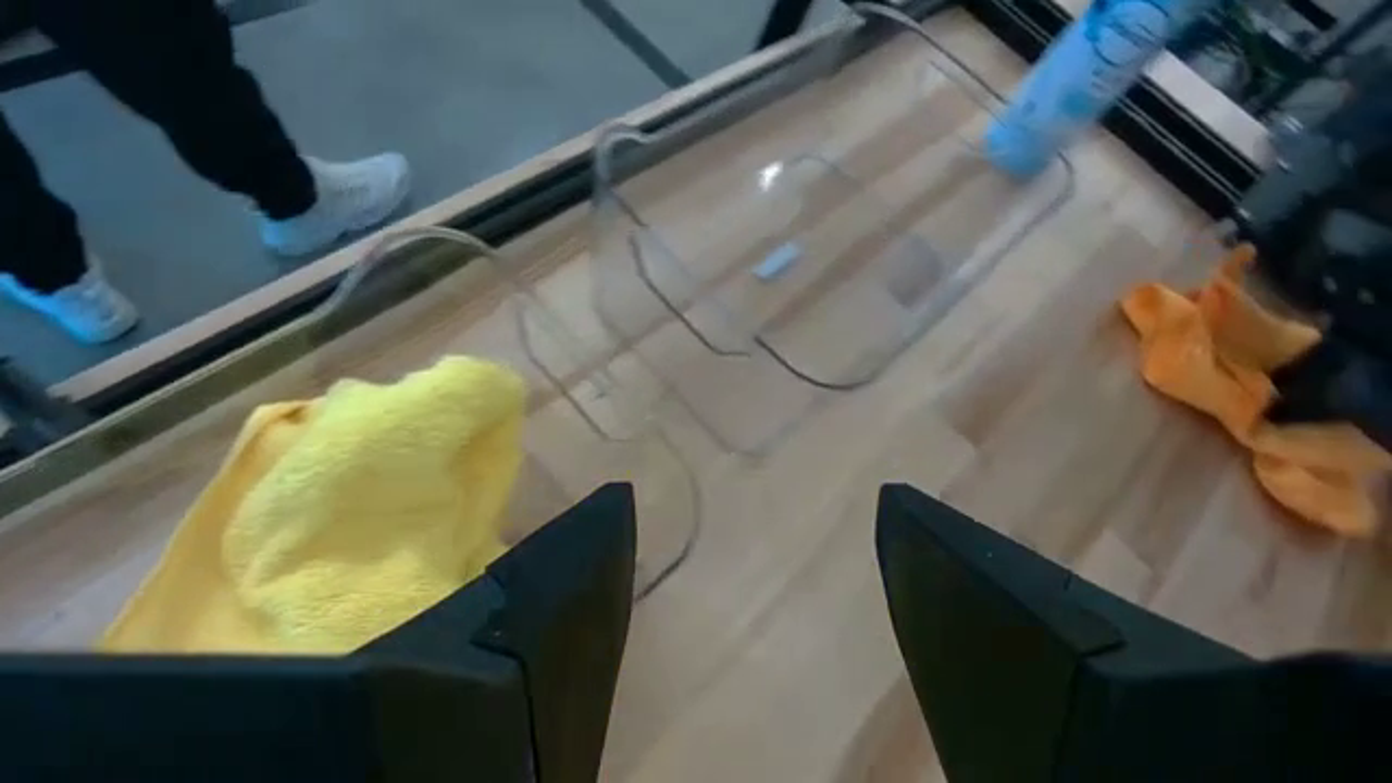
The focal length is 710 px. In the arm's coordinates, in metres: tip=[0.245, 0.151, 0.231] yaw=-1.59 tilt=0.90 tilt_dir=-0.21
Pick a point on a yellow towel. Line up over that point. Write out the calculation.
Yellow towel: pixel (327, 523)
Spot straight below the gripper: (601, 708)
Error right in the picture ≈ -0.112 m
Error up in the picture ≈ 0.051 m
Picture right, in the arm's axes = (cos(yaw), sin(yaw)) = (cos(-1.59), sin(-1.59)) = (-0.019, -1.000)
Picture up, in the arm's axes = (-sin(yaw), cos(yaw)) = (1.000, -0.019)
Move = error right · picture right + error up · picture up = -0.112 · (-0.019, -1.000) + 0.051 · (1.000, -0.019) = (0.053, 0.111) m
Target = tip + move = (0.245, 0.151) + (0.053, 0.111) = (0.298, 0.262) m
Distance to move = √(0.053² + 0.111²) = 0.123 m
Already lined up (within 0.02 m)? 0.123 ≥ 0.02, so no
